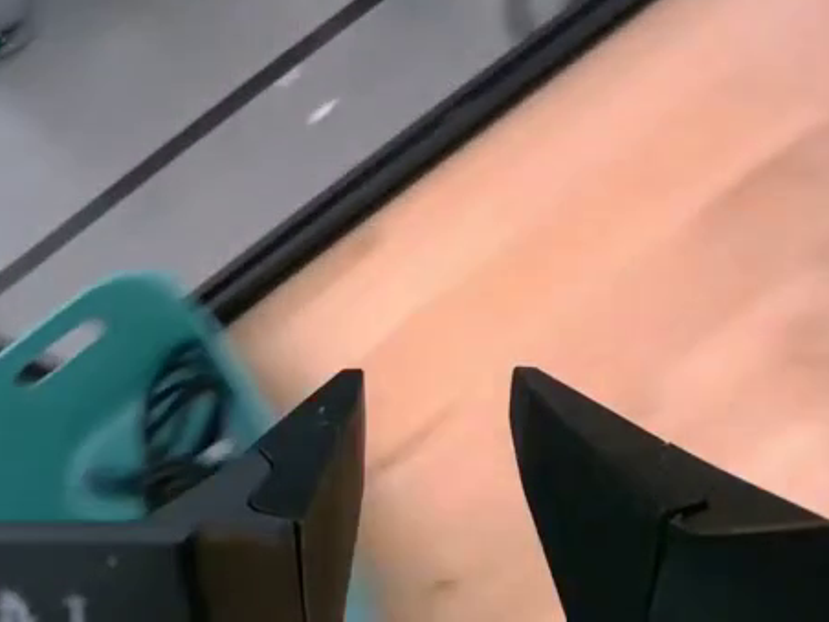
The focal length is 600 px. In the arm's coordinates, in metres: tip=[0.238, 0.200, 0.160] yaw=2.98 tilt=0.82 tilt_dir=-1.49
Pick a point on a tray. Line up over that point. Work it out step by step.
Tray: at (46, 419)
Going straight down, the gripper lands at: (504, 502)
Gap right in the image ≈ -0.219 m
Gap up in the image ≈ 0.042 m
Image right, in the arm's axes = (cos(yaw), sin(yaw)) = (cos(2.98), sin(2.98)) = (-0.987, 0.161)
Image up, in the arm's axes = (-sin(yaw), cos(yaw)) = (-0.161, -0.987)
Move = gap right × image right + gap up × image up = -0.219 × (-0.987, 0.161) + 0.042 × (-0.161, -0.987) = (0.209, -0.077) m
Goal = tip + move = (0.238, 0.200) + (0.209, -0.077) = (0.447, 0.123) m
Length of the move = √(0.209² + (-0.077)²) = 0.223 m
Already lined up (within 0.02 m)? 0.223 ≥ 0.02, so no
